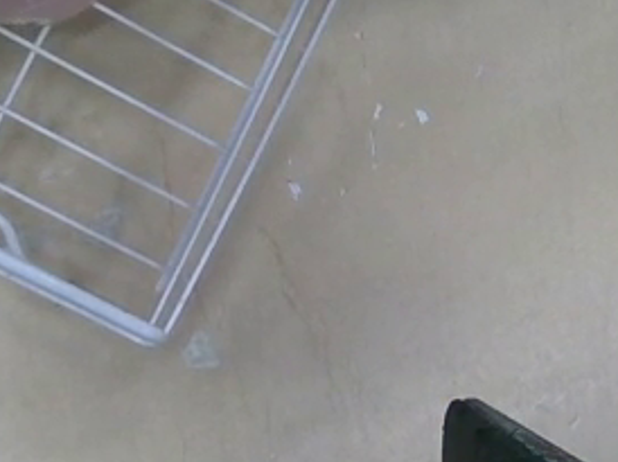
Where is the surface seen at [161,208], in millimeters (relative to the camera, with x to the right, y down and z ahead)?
(-66, -10, 386)

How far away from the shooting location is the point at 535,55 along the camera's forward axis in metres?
0.443

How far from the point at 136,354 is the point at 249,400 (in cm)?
5.5

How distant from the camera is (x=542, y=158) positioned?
17.35 inches

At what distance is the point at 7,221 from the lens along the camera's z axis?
0.367 m

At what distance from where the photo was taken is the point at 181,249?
0.387 metres

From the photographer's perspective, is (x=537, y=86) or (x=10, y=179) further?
(x=537, y=86)

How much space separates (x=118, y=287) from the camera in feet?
1.241

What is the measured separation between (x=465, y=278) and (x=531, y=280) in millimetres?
34

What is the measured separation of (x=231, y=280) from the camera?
0.393 metres

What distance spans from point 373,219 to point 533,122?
9.6 cm

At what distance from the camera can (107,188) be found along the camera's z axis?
38.0 cm

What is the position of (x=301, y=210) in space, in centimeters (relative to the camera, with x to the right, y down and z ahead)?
(-0.4, -0.9, 40.4)

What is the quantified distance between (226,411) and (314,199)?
0.104 metres

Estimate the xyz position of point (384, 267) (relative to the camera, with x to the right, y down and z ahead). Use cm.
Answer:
(3.4, 1.7, 41.4)

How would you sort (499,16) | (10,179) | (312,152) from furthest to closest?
(499,16) → (312,152) → (10,179)

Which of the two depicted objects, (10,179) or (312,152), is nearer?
(10,179)

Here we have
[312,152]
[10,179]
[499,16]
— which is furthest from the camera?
[499,16]

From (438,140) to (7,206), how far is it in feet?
0.659

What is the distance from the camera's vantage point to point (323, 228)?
16.02 inches

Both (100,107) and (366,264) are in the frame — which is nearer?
(100,107)

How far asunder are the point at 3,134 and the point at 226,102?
0.099m

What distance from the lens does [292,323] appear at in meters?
0.400
